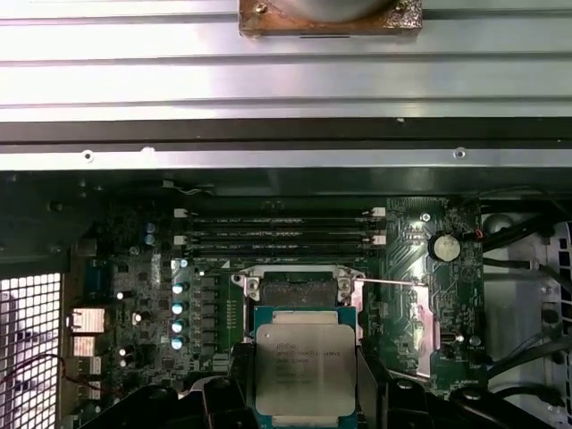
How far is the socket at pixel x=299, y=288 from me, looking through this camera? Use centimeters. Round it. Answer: 27cm
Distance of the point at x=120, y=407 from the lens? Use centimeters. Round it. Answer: 10cm
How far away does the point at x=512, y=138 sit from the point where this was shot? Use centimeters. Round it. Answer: 13cm
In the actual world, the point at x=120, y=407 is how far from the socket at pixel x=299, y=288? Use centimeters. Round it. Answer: 18cm
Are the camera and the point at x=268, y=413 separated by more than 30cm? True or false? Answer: False
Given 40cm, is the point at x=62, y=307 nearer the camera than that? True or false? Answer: True
